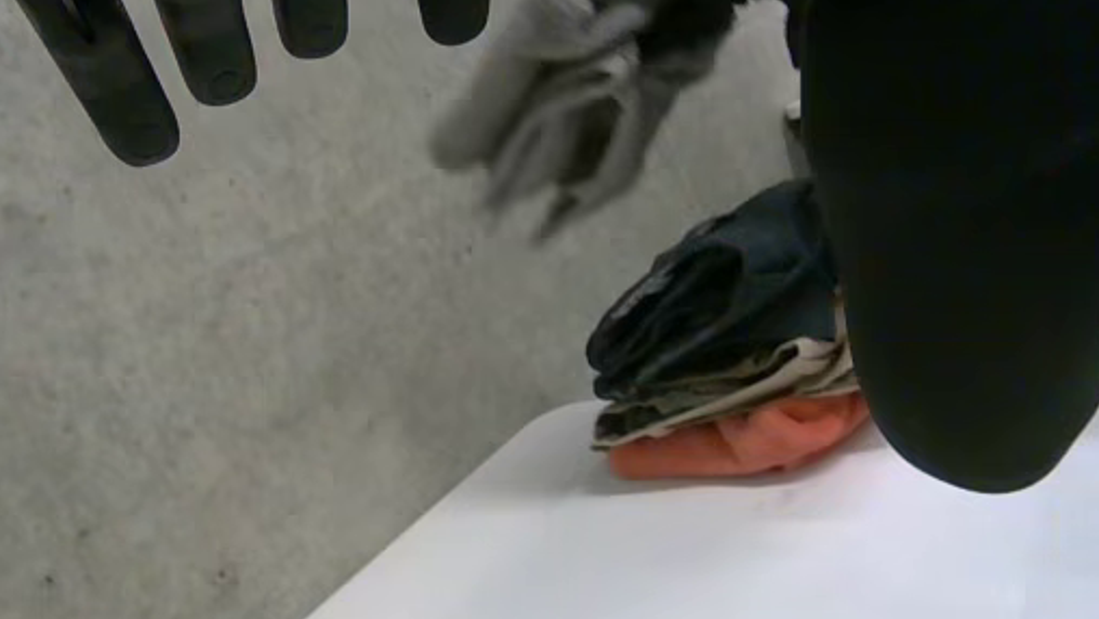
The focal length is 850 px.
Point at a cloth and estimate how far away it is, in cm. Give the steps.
Location: (782, 438)
Endpoints: (733, 415), (750, 476)
Apparent span = √((750 - 733)² + (476 - 415)²) = 63 px
Physical span ≈ 4.6 cm
Depth = focal length × physical span / apparent span = 850 × 4.6 / 63 = 62.1 cm
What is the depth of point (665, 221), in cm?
128.3
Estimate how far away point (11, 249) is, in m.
0.62
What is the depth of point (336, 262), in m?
0.83
